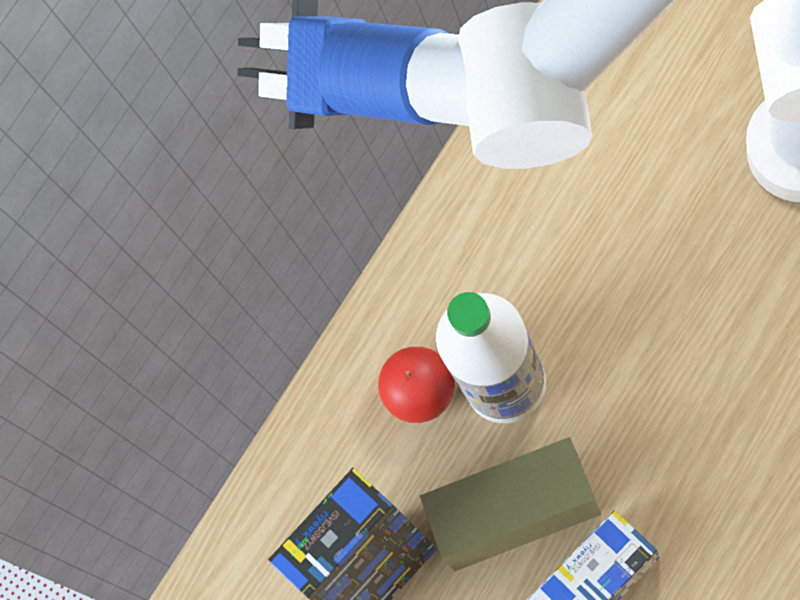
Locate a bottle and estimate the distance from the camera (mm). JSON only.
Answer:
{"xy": [491, 356], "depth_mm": 1383}

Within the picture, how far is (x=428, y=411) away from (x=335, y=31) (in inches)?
16.17

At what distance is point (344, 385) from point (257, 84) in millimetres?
523

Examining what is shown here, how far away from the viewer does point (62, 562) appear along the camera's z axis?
2.163 m

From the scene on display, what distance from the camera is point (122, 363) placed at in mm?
2039

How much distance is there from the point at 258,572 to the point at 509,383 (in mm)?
272

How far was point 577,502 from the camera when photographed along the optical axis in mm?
1439

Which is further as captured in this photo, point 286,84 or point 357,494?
point 357,494

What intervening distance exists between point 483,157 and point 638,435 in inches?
18.27

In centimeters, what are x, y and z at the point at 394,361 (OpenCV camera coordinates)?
(-0.4, 4.9, 151.0)

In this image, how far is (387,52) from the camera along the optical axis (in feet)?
3.771

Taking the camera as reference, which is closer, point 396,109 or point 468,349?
point 396,109

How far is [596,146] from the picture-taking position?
1.587 m

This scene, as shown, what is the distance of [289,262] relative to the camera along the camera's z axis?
2301 millimetres

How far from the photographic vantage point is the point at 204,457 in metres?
2.378

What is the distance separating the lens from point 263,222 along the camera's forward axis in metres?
2.175

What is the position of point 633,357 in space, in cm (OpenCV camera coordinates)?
(18.8, 4.6, 152.8)

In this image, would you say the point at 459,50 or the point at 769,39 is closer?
the point at 459,50
